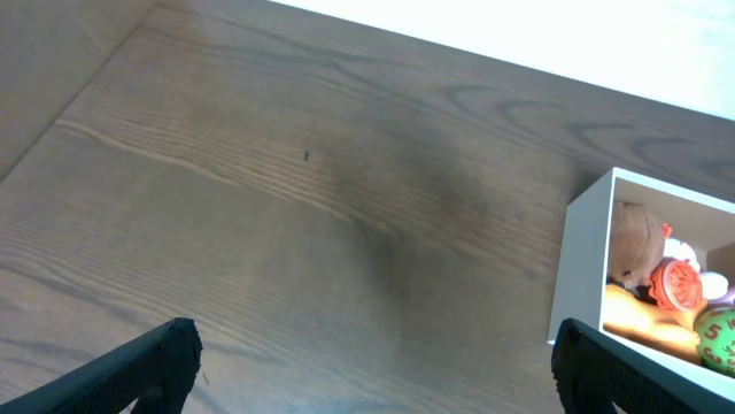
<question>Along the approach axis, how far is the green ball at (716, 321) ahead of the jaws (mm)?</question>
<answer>206</answer>
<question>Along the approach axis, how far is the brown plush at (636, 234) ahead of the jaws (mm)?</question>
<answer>267</answer>
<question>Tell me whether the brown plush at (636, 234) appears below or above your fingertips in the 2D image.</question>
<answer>above</answer>
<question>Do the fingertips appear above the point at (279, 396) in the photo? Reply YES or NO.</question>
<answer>YES</answer>
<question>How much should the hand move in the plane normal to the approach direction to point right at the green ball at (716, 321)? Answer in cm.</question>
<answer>33.9 to the right, 18.7 down</answer>
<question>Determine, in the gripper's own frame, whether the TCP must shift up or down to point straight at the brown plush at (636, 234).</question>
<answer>down</answer>
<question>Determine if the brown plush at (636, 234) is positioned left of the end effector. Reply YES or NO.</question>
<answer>NO</answer>
